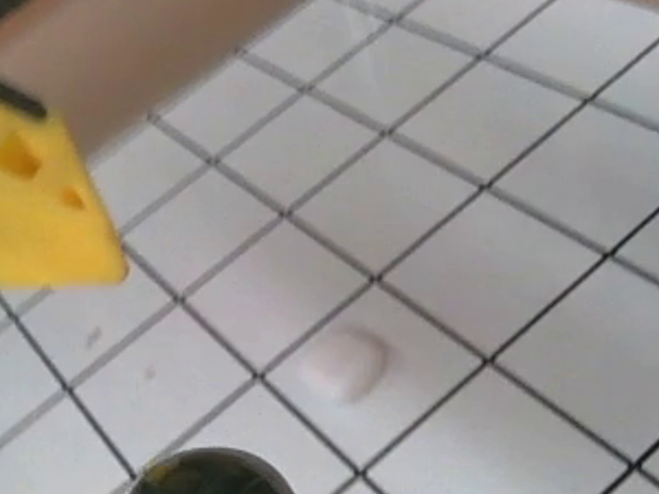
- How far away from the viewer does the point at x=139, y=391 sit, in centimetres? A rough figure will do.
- 56 centimetres
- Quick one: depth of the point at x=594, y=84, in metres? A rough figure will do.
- 0.64 metres
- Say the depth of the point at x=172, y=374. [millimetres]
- 566 millimetres
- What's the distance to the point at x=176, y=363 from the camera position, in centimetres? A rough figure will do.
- 57 centimetres
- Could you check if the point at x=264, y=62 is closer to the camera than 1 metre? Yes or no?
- Yes
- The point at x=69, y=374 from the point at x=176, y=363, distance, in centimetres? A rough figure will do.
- 8 centimetres
